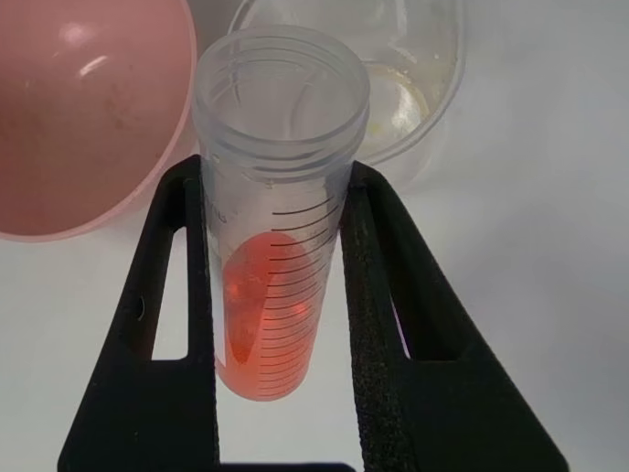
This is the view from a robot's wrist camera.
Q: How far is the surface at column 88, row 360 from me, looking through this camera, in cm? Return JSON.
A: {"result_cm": 31.8}
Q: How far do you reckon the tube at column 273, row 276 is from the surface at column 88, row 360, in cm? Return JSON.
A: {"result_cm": 23.3}
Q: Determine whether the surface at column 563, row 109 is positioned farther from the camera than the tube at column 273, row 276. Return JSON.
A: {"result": true}
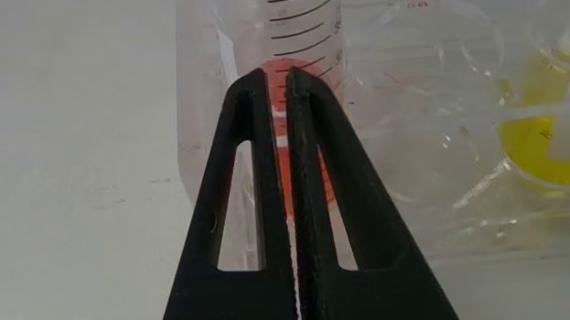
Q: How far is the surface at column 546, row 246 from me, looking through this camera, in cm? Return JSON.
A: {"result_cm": 19.7}
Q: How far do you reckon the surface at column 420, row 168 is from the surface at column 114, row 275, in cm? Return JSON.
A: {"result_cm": 10.7}
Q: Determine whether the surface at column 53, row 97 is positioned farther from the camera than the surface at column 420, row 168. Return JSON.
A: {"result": true}
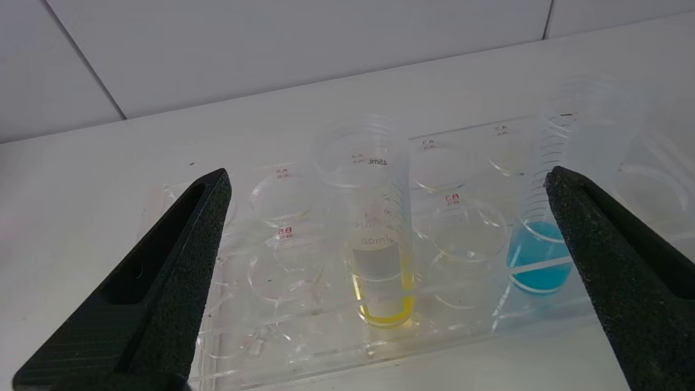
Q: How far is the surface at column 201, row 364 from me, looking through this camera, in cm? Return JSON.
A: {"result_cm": 21.3}
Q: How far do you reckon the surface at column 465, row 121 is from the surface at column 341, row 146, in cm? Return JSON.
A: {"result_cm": 10.1}
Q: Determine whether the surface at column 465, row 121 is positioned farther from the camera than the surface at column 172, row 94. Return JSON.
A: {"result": false}
